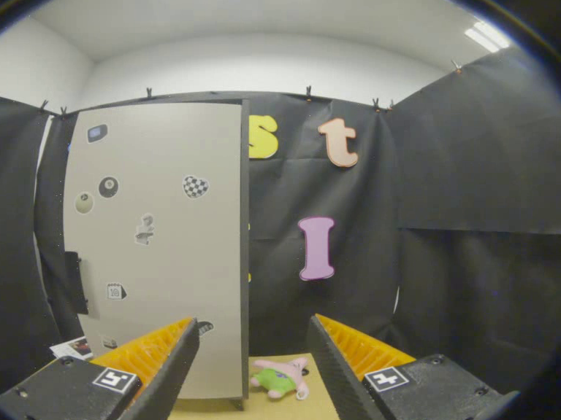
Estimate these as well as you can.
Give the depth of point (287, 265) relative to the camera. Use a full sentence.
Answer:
From the viewpoint of this photo, point (287, 265) is 98.9 cm away.
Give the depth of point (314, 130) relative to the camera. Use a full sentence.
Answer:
From the viewpoint of this photo, point (314, 130) is 108.7 cm away.
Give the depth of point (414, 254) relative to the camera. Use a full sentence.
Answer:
From the viewpoint of this photo, point (414, 254) is 96.2 cm away.
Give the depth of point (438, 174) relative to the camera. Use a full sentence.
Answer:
From the viewpoint of this photo, point (438, 174) is 83.4 cm away.
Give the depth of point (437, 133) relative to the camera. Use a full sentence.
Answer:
From the viewpoint of this photo, point (437, 133) is 81.0 cm away.
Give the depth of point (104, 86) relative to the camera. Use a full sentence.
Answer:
From the viewpoint of this photo, point (104, 86) is 100.1 cm away.
